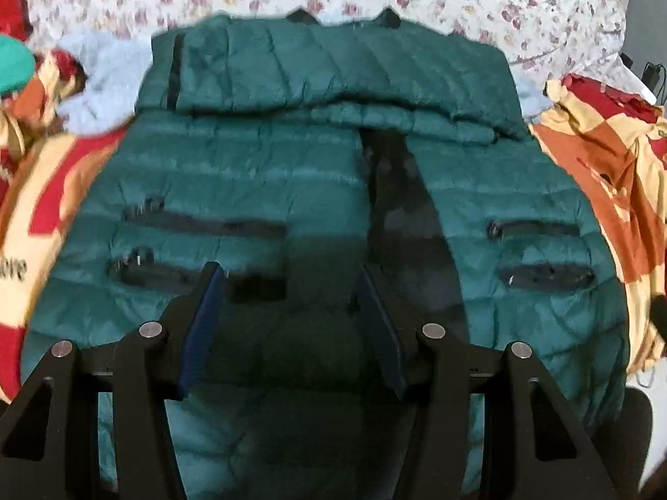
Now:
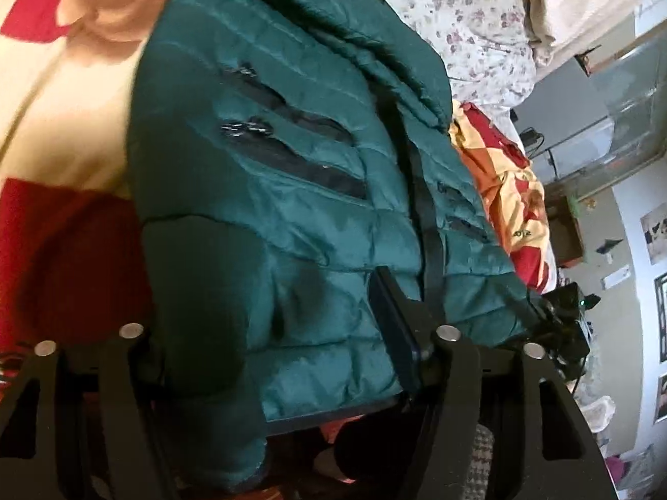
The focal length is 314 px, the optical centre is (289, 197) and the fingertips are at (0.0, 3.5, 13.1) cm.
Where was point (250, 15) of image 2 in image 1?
[185, 140]
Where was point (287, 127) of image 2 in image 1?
[183, 243]
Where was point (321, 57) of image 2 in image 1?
[277, 141]
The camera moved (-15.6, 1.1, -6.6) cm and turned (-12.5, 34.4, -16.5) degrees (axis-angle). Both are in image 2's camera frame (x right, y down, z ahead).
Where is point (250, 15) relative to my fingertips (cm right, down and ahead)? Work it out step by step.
Match in image 1: (185, 140)
Lens distortion: significant, but it mostly cancels in the depth
Without the rotation = (185, 140) rotated by (12.5, -34.4, 16.5) degrees = (-96, -80)
Disparity in x = -96 - 250 = -346 px
Pixels from centre = -96 - 289 = -385 px
Depth = (focal length * move right - pixels from centre * move ahead) / disparity = (314 * (-15.6) - (-385) * (-6.6)) / (-346) = (-4898.4 - 2541) / (-346) = -7439.4 / (-346) = 21.5 cm
Right of the camera: about -3.1 cm
Down from the camera: about -14.2 cm
From the fingertips = (right, down, depth) - fingertips = (-3.1, -14.2, 21.5) - (0.0, 3.5, 13.1) = (-3.1, -17.7, 8.4) cm
Between the fingers? no
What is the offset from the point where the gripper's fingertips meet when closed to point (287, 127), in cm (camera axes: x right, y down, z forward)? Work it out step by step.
Match in image 1: (183, 243)
Lens distortion: small
Without the rotation = (183, 243) rotated by (12.5, -34.4, 16.5) degrees = (-131, 89)
Disparity in x = -131 - 287 = -418 px
Pixels from centre = -131 - 289 = -420 px
Depth = (focal length * move right - pixels from centre * move ahead) / disparity = (314 * (-15.6) - (-420) * (-6.6)) / (-418) = (-4898.4 - 2772) / (-418) = -7670.4 / (-418) = 18.4 cm
Right of the camera = (x - centre x) * depth / focal length = (287 - 289) * 18.4 / 314 = -0.1 cm
Down from the camera = (y - centre y) * depth / focal length = (127 - 197) * 18.4 / 314 = -4.1 cm
From the fingertips = (right, down, depth) - fingertips = (-0.1, -4.1, 18.4) - (0.0, 3.5, 13.1) = (-0.1, -7.6, 5.3) cm
Between the fingers? no
